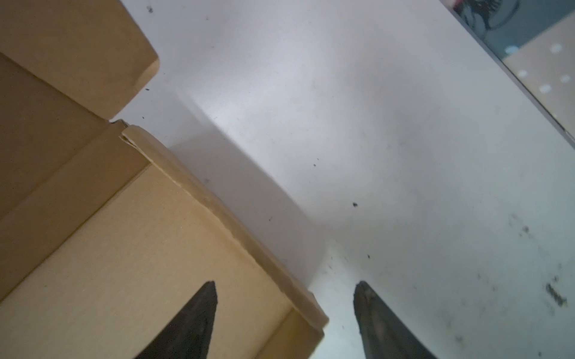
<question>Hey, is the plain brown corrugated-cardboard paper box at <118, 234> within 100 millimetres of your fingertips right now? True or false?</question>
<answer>false</answer>
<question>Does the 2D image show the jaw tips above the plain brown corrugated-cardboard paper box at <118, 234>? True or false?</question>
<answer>false</answer>
